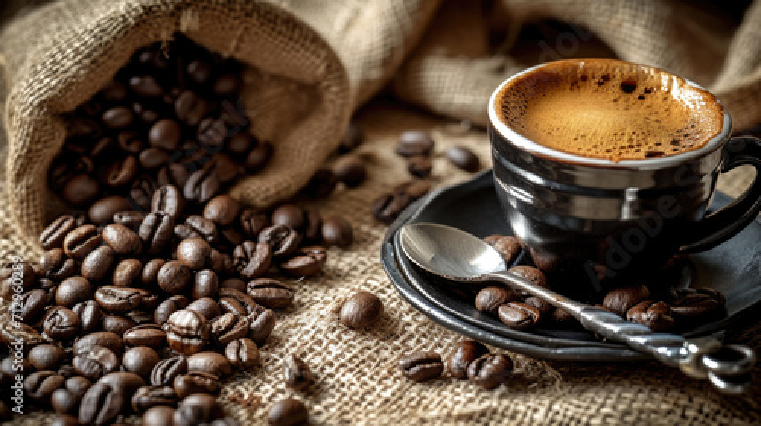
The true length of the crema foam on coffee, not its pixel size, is 70 millimetres.
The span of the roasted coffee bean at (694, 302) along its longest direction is 15 millimetres.
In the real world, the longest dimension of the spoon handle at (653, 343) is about 75 millimetres.
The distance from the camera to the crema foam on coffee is 327 millimetres.
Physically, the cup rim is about 68 millimetres in length.
